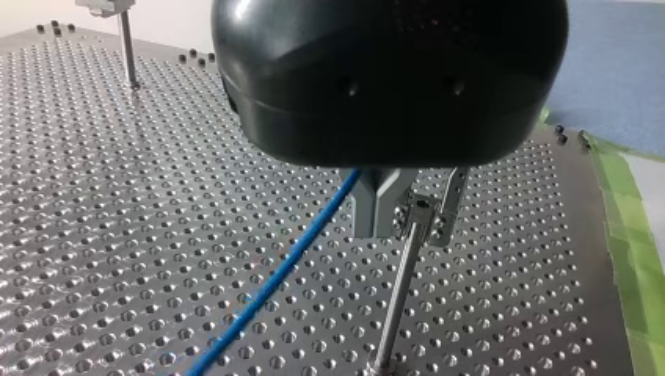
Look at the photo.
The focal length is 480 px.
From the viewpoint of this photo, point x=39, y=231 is thirty-six centimetres away.
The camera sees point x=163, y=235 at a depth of thirty-seven centimetres.
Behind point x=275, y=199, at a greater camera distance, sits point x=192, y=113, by thirteen centimetres.
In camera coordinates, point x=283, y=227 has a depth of thirty-nine centimetres.
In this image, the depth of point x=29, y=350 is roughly twenty-seven centimetres.
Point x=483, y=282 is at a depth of thirty-seven centimetres.
